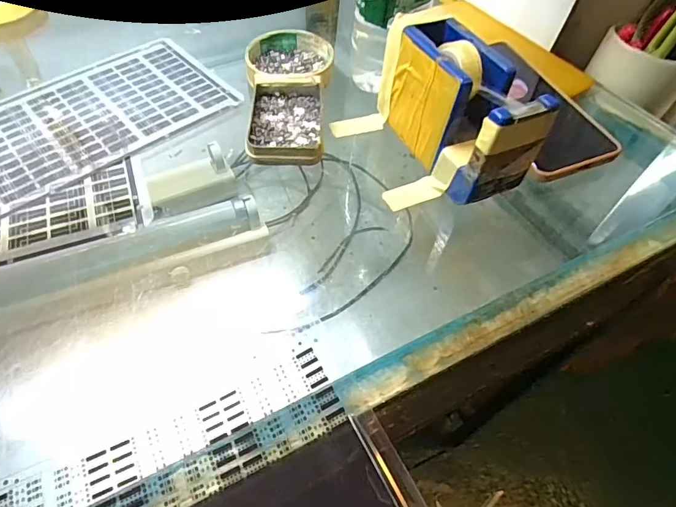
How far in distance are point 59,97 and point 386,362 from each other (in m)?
0.369

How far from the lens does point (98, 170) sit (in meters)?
0.330

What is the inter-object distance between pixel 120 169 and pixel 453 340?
0.274m

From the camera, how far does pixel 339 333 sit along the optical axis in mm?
451

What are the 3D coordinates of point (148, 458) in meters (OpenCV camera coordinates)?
(-0.096, 0.103, 0.212)

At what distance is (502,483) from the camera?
94.7 centimetres

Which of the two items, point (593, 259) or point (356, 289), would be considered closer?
point (593, 259)

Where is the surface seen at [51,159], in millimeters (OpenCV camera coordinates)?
(-231, -76, 332)

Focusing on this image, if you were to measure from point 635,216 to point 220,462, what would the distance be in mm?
448

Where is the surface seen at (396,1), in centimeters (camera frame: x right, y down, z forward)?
(4.4, -19.2, 34.1)

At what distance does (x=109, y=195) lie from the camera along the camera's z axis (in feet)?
1.032

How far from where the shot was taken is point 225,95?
0.397m

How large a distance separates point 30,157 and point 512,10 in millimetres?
483

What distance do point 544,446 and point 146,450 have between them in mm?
1017

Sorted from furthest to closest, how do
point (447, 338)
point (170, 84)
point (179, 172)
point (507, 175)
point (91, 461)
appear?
point (179, 172), point (170, 84), point (507, 175), point (447, 338), point (91, 461)

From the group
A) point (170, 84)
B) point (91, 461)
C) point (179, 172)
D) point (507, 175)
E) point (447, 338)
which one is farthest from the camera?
point (179, 172)

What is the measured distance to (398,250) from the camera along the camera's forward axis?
51.9cm

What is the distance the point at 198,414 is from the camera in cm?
22.6

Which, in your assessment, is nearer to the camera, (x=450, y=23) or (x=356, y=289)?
(x=450, y=23)

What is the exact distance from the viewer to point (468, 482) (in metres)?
0.936

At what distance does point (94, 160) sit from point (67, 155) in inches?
0.91

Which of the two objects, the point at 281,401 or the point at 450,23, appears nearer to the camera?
the point at 281,401

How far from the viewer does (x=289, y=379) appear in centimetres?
23.3
